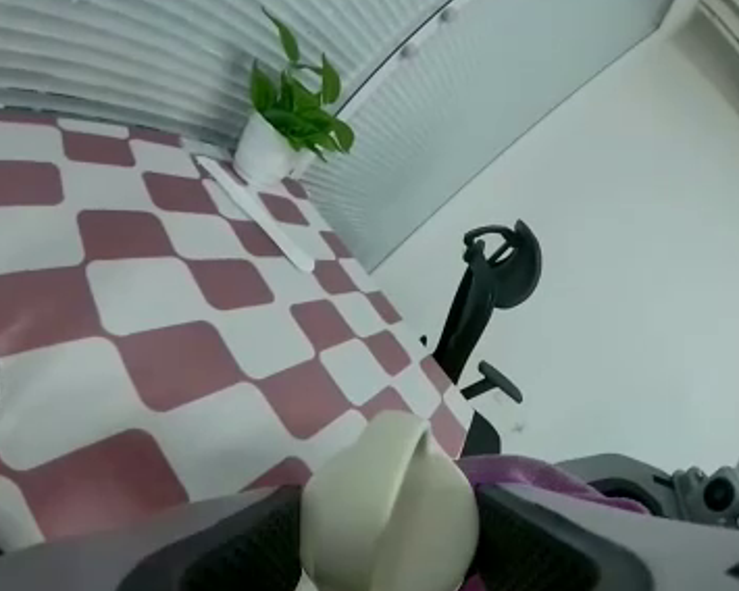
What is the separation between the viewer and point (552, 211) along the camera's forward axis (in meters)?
1.46

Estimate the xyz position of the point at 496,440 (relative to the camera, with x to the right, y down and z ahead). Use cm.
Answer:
(50.9, 57.6, 111.7)

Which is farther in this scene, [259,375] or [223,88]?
[223,88]

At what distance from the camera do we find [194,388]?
0.685 ft

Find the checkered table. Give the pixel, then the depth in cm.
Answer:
(117, 365), 17.8 cm

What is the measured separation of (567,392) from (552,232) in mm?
924

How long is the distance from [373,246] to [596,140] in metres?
1.26

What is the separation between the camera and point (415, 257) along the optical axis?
1.76 metres

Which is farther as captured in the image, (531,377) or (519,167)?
(531,377)

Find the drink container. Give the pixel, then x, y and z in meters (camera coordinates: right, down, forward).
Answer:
(386, 521), at (0.005, 0.071, 0.084)

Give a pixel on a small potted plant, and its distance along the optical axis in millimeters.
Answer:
(292, 115), 403 millimeters

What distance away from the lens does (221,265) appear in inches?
12.42

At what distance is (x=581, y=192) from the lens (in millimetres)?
1381

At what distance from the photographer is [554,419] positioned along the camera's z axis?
1.63 metres

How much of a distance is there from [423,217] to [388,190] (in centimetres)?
56.1

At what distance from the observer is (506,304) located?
0.64 meters

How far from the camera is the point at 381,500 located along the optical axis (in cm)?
8.7

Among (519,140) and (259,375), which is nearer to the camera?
(259,375)

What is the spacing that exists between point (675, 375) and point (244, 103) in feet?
7.40

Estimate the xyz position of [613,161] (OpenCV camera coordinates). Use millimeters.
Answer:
(1204, -709, 1288)
